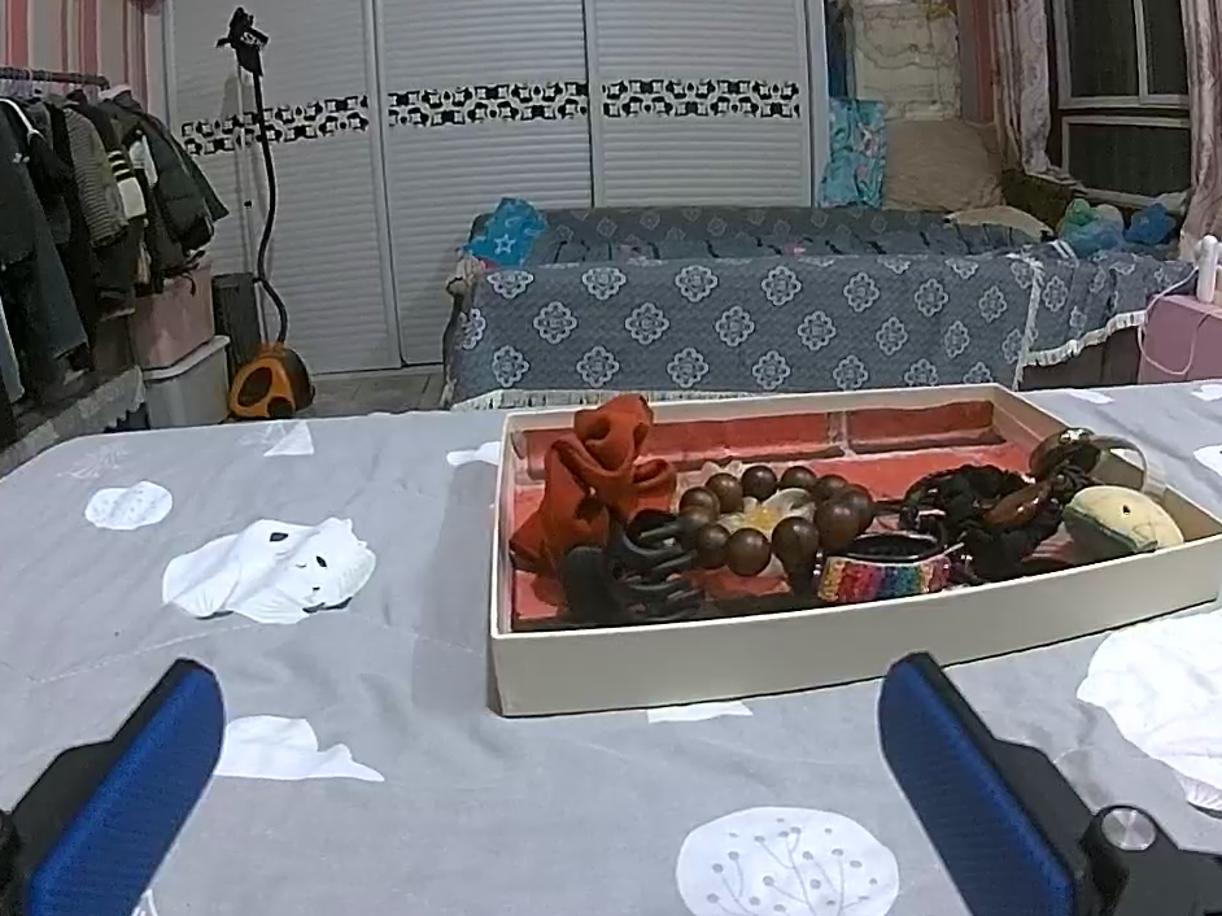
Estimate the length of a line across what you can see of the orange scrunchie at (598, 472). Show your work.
Physical span ≈ 3.7 cm
Edge pixels: (552, 442), (608, 514)
Span in pixels = √((608 − 552)² + (514 − 442)²) = 91 px
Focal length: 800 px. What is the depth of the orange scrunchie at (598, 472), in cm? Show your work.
Distance from the camera = focal length × physical span / span in pixels = 800 × 3.7 / 91 = 32.5 cm
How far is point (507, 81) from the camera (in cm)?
326.5
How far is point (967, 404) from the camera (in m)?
0.480
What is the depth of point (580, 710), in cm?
26.4
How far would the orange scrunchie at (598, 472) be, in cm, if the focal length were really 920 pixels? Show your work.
Distance from the camera = focal length × physical span / span in pixels = 920 × 3.7 / 91 = 37.4 cm
